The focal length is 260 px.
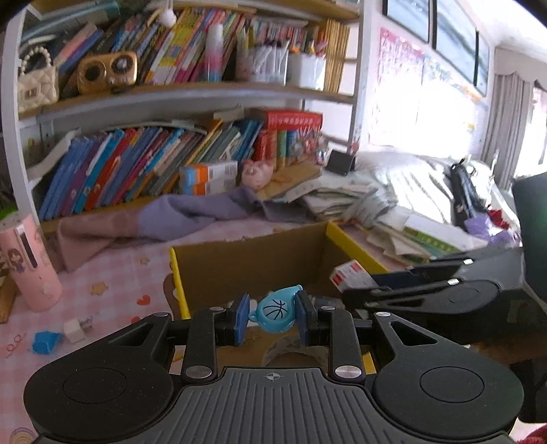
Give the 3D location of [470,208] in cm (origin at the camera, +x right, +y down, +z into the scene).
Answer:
(138.1, -19.4, 140.7)

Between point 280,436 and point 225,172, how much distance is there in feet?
2.15

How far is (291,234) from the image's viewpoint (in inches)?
14.61

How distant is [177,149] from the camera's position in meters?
0.60

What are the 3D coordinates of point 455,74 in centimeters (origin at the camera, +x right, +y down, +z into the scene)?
(148.4, -133.3, 138.2)

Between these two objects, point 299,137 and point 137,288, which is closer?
point 137,288

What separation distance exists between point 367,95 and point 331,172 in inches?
27.84

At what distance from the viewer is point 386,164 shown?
111.9 centimetres

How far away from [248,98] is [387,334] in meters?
0.87

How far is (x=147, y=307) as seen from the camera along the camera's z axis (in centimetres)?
36.0

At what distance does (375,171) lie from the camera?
1046 millimetres

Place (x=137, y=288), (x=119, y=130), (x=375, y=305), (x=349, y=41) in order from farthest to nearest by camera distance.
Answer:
(x=349, y=41) > (x=119, y=130) > (x=137, y=288) > (x=375, y=305)

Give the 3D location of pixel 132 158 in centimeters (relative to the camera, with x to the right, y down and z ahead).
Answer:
(-35.8, -19.4, 55.0)

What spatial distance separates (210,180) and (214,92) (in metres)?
0.24

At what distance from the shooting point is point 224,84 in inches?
20.25

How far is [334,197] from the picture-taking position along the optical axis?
2.002 feet

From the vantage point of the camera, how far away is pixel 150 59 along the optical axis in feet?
1.48

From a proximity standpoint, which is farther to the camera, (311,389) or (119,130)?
(119,130)

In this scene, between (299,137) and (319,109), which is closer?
(299,137)

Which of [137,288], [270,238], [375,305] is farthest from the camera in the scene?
[137,288]

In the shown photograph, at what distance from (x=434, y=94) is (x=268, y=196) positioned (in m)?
1.63

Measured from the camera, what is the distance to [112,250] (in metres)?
0.47

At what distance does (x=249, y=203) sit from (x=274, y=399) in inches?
24.08
